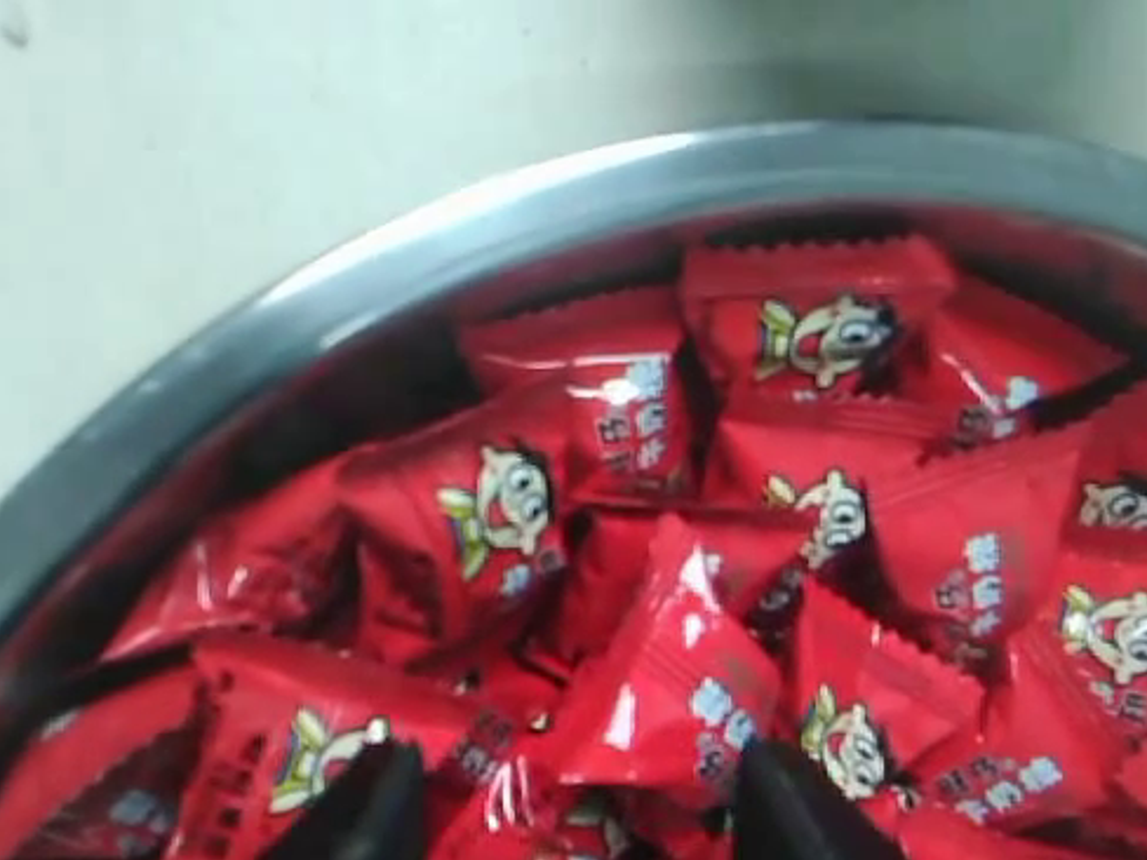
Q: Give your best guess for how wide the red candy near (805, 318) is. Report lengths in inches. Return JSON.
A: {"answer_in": 1.1}
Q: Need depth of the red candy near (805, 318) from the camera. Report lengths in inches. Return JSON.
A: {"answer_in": 5.1}
